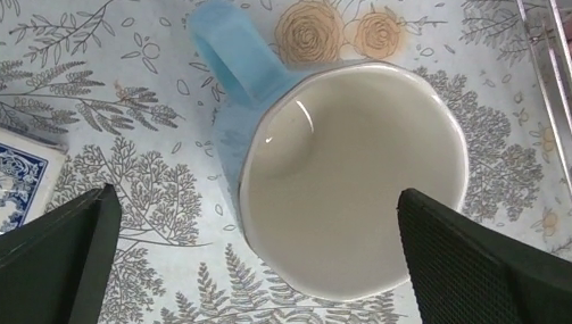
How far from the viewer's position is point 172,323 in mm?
276

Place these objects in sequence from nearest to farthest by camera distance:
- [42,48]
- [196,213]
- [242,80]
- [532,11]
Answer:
[242,80]
[42,48]
[196,213]
[532,11]

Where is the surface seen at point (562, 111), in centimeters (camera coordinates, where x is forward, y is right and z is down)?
(32.6, 18.1, -3.3)

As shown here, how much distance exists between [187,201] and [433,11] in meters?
0.178

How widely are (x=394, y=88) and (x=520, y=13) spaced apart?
177 mm

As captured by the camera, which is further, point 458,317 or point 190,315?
point 190,315

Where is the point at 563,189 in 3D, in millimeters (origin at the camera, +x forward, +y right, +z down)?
(341, 188, 18)

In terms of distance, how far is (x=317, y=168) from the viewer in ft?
0.826

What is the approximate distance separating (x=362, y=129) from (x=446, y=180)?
5.2 cm

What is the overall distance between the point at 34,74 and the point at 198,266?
132 millimetres

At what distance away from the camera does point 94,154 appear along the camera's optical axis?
24.4 cm

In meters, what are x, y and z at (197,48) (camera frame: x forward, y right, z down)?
(0.242, -0.045, -0.057)

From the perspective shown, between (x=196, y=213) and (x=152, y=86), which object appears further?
(x=196, y=213)

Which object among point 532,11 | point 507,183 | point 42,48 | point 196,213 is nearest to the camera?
point 42,48

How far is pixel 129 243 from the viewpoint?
0.259 meters

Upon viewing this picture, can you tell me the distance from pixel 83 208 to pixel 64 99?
13.5 centimetres

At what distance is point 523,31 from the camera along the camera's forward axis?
0.998ft

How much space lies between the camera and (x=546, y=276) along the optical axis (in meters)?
0.081

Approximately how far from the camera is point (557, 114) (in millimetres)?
326

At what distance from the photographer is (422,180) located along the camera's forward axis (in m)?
0.187

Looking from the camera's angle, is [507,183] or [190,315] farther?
[507,183]

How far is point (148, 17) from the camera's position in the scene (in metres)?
0.237

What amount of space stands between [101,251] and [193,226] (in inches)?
5.35
